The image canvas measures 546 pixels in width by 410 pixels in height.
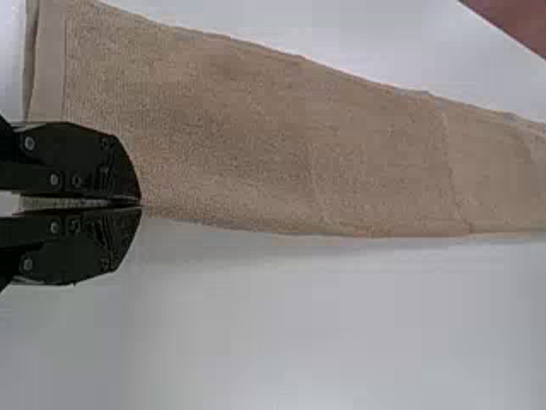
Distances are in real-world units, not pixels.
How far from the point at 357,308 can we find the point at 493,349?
196mm

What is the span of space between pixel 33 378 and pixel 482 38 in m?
0.672

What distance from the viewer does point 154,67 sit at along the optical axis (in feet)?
0.823

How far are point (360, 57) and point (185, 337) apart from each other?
32.9 cm

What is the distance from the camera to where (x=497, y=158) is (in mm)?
467

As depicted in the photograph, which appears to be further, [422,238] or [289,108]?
[422,238]

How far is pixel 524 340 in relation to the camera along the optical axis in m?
0.429

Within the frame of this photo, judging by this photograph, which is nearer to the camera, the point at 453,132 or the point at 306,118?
the point at 306,118

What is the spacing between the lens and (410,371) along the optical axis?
0.327m

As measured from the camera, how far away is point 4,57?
0.216 meters

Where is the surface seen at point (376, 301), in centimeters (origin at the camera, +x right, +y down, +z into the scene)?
(9.0, 8.4, 32.5)

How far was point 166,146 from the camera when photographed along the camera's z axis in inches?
9.63

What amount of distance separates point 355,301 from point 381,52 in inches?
11.05

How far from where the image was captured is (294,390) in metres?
0.264

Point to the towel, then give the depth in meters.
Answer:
(270, 135), 0.291 meters

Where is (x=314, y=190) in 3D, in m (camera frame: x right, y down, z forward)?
(0.034, -0.012, 0.306)

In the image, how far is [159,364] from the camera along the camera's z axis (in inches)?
8.73
